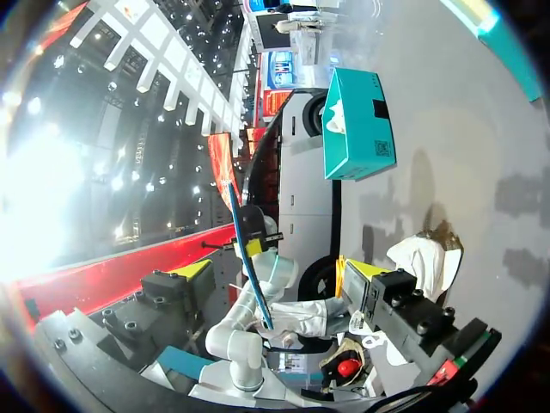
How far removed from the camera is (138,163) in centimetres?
443.8

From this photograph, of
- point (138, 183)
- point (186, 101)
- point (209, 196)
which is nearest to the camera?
point (138, 183)

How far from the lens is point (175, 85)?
16.521ft

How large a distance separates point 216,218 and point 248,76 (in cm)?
694.1

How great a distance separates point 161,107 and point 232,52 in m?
5.029

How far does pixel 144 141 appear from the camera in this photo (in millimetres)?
4517

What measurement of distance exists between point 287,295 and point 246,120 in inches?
278.03

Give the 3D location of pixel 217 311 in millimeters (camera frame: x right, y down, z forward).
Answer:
(-2501, 4780, 6330)

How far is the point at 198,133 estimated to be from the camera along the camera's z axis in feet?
22.413

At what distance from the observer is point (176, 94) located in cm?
521.3

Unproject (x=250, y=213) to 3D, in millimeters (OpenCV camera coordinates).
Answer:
(-61, 35, 412)

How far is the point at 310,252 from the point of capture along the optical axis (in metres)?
2.640

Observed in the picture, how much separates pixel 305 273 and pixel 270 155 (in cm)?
192.2

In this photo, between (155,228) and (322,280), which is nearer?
(322,280)

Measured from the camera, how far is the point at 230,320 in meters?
0.534

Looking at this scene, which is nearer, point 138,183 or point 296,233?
point 296,233

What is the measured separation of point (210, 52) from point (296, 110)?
736.4 centimetres

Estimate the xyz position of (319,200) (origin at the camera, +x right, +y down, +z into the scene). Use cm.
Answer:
(62.1, 3.5, 263.8)

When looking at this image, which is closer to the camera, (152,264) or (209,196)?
(152,264)

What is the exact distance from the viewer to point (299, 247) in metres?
2.659

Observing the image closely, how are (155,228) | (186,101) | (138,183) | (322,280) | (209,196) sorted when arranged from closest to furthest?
(322,280)
(138,183)
(155,228)
(186,101)
(209,196)

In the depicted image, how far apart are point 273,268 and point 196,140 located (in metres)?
7.503

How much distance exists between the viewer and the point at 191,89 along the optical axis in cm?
581.7
